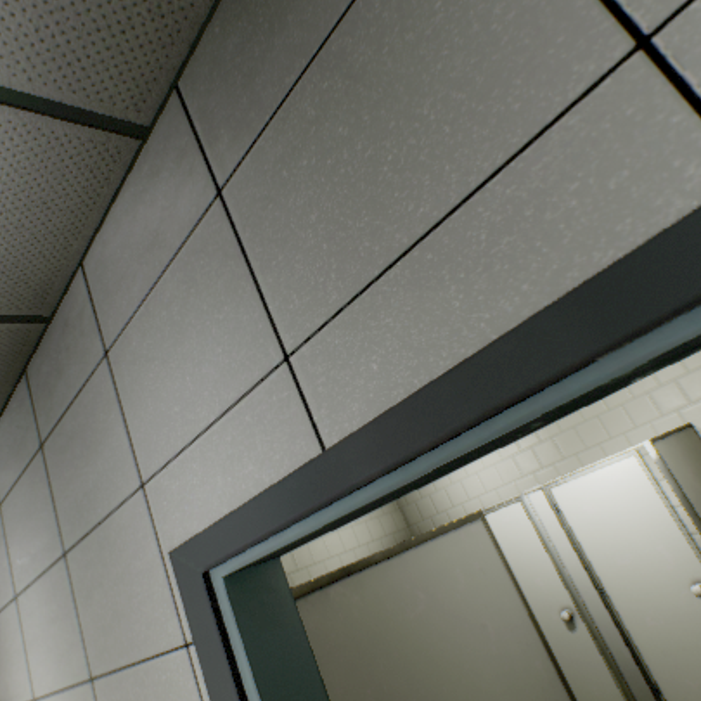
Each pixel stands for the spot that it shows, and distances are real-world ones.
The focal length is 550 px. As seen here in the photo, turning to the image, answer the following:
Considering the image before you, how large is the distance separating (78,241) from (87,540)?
3.68 ft

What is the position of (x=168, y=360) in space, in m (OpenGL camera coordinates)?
(-0.54, -0.03, -1.58)

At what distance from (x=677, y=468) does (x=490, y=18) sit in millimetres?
4339

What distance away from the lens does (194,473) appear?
150 centimetres

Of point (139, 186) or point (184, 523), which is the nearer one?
point (184, 523)

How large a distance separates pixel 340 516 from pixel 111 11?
1261 millimetres

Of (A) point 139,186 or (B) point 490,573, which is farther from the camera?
(B) point 490,573

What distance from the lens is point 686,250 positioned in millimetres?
718

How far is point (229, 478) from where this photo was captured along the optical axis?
1.39 meters

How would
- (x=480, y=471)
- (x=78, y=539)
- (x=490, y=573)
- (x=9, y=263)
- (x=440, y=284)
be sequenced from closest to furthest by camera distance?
(x=440, y=284)
(x=9, y=263)
(x=78, y=539)
(x=490, y=573)
(x=480, y=471)

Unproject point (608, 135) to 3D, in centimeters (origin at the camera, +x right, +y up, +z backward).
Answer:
(34, 29, -79)

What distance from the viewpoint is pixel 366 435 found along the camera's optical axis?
41.6 inches

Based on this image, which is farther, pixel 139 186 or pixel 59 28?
pixel 139 186

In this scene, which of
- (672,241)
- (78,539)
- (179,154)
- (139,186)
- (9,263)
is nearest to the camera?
(672,241)

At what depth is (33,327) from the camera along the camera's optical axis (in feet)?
7.14

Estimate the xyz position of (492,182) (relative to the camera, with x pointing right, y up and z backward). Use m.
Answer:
(0.22, 0.26, -0.91)

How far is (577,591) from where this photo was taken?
465cm

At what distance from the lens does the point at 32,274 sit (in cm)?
190

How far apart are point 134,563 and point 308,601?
59cm

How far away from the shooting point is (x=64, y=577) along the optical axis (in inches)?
85.8

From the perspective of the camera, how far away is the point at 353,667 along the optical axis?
1.66 m

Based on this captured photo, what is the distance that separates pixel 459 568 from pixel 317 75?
1838 millimetres

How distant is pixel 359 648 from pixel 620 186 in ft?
4.95
